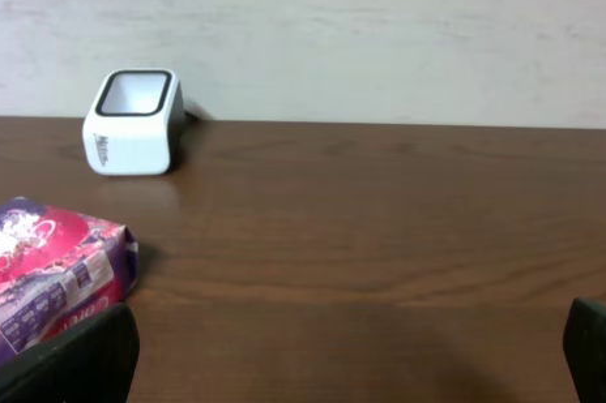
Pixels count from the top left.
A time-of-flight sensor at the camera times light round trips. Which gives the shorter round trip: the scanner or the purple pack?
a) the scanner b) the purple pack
b
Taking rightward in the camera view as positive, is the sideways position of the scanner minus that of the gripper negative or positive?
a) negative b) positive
a
